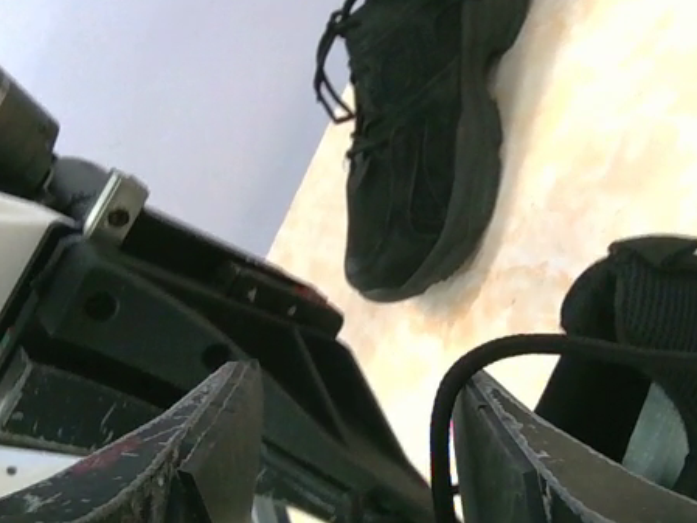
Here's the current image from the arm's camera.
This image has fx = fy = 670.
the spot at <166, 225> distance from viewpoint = 7.9 inches
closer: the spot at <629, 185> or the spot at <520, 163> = the spot at <629, 185>
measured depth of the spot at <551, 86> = 15.8 inches
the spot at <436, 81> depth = 16.2 inches
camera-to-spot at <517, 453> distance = 3.6 inches
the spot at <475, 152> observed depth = 16.2 inches
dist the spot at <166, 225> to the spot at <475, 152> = 10.0 inches
